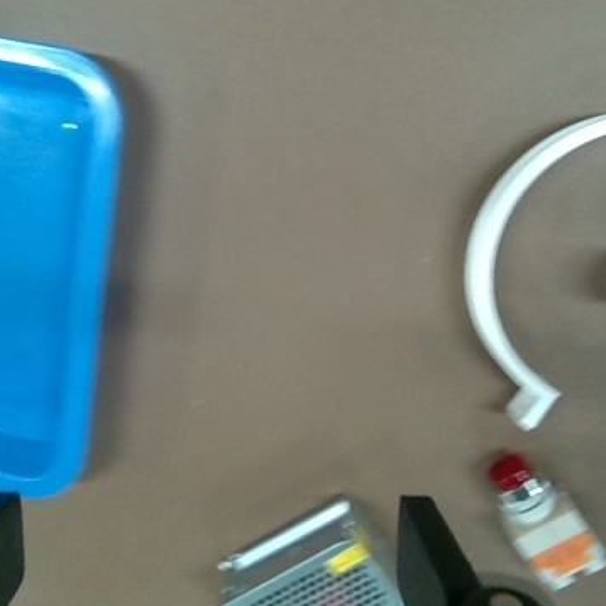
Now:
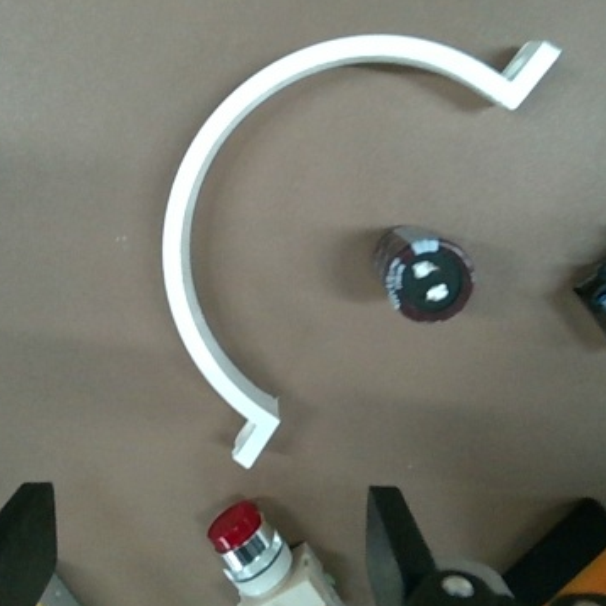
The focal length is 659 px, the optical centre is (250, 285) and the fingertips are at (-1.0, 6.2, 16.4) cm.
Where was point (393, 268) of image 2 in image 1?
out of view
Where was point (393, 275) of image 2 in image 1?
out of view
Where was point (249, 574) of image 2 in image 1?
[527, 507]
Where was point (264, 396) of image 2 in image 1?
[537, 376]
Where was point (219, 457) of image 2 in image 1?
[490, 419]
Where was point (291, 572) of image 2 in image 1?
[557, 506]
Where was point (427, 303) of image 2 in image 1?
out of view
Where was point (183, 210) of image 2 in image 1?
[495, 245]
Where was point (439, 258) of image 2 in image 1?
out of view
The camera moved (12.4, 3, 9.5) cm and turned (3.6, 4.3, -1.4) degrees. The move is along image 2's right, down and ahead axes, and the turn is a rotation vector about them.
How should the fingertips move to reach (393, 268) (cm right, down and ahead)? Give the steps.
Match in image 1: out of view, so can't triangulate
Depth by eye ≈ 22.7 cm
Right of the camera = (x - centre x) · depth / focal length = (393 - 250) · 22.7 / 659 = 4.9 cm
Down from the camera = (y - centre y) · depth / focal length = (268 - 285) · 22.7 / 659 = -0.6 cm
Offset = (right, down, depth) - fingertips = (4.9, -0.6, 22.7) - (-1.0, 6.2, 16.4) = (5.9, -6.8, 6.3) cm
Between the fingers? no
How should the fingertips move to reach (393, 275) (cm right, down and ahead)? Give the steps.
Match in image 1: out of view, so can't triangulate
Depth by eye ≈ 22.7 cm
Right of the camera = (x - centre x) · depth / focal length = (393 - 250) · 22.7 / 659 = 4.9 cm
Down from the camera = (y - centre y) · depth / focal length = (275 - 285) · 22.7 / 659 = -0.3 cm
Offset = (right, down, depth) - fingertips = (4.9, -0.3, 22.7) - (-1.0, 6.2, 16.4) = (5.9, -6.5, 6.3) cm
Between the fingers? no
